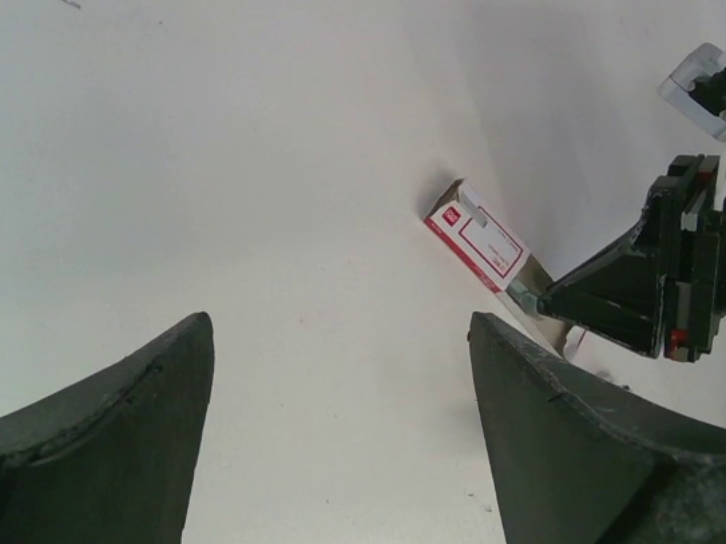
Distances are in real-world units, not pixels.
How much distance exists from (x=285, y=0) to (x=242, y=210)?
14.3 cm

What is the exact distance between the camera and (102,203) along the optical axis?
280 mm

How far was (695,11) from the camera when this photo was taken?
22.62 inches

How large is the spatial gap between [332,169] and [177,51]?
0.108 m

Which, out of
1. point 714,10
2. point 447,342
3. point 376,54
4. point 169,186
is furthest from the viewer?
point 714,10

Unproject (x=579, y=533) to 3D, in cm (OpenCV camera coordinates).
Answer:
(3.0, 3.7, 8.2)

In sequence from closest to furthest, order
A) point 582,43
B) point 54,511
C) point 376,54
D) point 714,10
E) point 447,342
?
1. point 54,511
2. point 447,342
3. point 376,54
4. point 582,43
5. point 714,10

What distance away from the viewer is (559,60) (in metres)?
0.461

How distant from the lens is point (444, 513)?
329 millimetres

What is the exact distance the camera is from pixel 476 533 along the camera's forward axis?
13.21 inches

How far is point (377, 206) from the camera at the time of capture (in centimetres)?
35.3

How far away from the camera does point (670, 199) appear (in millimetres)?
288

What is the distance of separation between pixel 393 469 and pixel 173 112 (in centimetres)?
22.9

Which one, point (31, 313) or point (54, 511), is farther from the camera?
point (31, 313)

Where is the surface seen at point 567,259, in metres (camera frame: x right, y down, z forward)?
(0.146, -0.009, 0.416)

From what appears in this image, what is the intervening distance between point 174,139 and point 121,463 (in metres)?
0.247

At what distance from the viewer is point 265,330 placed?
0.999 ft

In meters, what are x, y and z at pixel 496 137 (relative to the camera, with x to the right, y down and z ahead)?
(0.095, -0.096, 0.411)

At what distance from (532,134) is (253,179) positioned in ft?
0.727

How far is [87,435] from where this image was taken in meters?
0.075

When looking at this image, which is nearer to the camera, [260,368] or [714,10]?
[260,368]

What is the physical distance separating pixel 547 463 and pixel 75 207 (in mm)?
255

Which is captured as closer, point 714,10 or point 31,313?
point 31,313
